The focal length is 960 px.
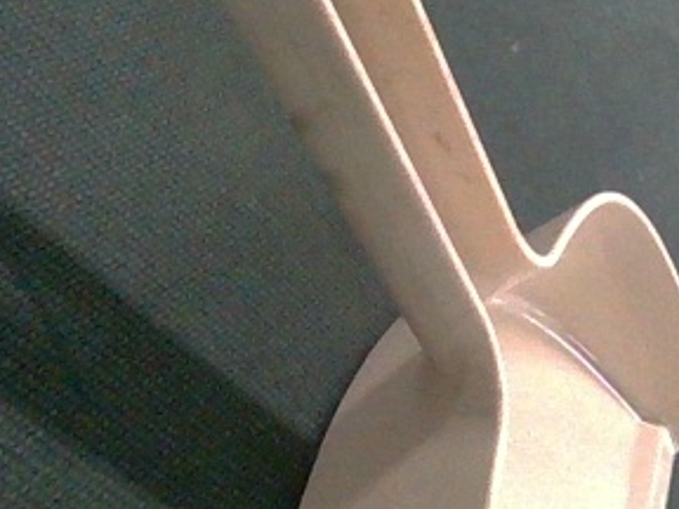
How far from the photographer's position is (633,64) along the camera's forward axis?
0.499 metres

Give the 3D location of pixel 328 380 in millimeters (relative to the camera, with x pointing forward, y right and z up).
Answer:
(246, -2, -33)

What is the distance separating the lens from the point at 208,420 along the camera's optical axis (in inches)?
8.48

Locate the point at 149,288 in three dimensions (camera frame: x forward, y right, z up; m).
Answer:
(0.216, -0.040, -0.008)

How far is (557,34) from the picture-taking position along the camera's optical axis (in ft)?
1.410

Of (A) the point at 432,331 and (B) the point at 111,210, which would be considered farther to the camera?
(B) the point at 111,210

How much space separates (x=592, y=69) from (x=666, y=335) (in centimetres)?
17.6

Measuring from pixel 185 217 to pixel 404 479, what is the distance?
3.24 inches

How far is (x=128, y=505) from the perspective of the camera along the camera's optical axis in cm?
19.5

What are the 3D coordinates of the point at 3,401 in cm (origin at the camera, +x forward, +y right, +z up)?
(18.5, -6.0, -2.7)

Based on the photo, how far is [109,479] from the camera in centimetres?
19.4

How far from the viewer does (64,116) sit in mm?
216

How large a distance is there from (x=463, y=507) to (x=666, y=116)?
40.0 centimetres

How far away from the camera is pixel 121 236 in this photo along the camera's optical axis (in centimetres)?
21.6

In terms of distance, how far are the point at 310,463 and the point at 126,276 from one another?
62mm

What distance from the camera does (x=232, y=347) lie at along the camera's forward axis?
0.227 meters

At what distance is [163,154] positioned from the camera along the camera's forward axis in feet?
0.760

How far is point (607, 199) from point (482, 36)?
0.468ft
